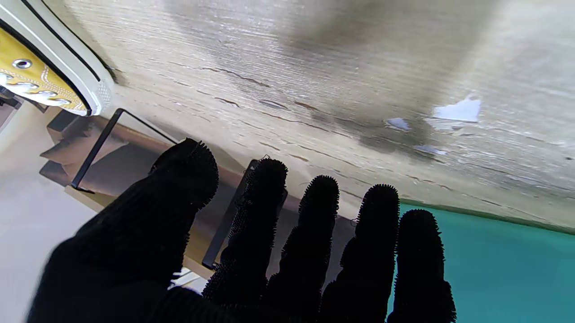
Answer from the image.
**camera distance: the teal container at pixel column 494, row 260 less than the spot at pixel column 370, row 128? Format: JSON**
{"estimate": false}

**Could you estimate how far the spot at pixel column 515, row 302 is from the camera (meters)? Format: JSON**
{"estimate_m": 0.13}

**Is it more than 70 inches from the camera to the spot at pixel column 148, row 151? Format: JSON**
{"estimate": false}

